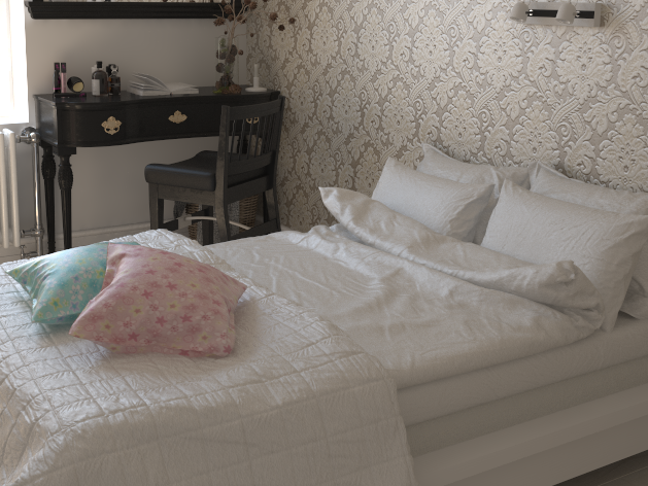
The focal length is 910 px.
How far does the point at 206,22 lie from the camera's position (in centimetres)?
445

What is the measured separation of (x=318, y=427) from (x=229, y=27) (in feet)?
10.2

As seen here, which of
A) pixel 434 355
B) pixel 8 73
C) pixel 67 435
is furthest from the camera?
pixel 8 73

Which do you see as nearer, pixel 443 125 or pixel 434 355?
pixel 434 355

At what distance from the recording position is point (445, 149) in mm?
3397

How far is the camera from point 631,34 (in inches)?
103

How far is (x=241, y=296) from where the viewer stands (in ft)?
7.63

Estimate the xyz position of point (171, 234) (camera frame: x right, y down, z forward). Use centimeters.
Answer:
(-47, -3, 281)

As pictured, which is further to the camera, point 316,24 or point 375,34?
point 316,24

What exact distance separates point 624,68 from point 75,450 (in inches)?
74.5

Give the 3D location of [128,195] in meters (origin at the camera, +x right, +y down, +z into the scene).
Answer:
(-0.96, -0.24, 4.45)

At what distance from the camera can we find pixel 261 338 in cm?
208

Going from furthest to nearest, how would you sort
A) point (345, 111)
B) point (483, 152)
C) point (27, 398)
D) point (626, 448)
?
point (345, 111)
point (483, 152)
point (626, 448)
point (27, 398)

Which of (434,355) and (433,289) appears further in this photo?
(433,289)

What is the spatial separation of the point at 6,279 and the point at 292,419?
42.6 inches

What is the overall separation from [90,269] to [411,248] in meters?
0.98

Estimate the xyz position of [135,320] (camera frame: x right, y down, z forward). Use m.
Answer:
(-0.41, 0.17, 2.00)

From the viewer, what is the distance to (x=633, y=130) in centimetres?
267

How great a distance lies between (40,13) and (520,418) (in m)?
2.86

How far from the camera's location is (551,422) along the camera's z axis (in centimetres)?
224

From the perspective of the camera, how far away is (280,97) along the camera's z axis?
12.6 ft

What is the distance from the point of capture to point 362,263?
271 centimetres

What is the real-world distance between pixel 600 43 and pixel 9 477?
2.02 metres
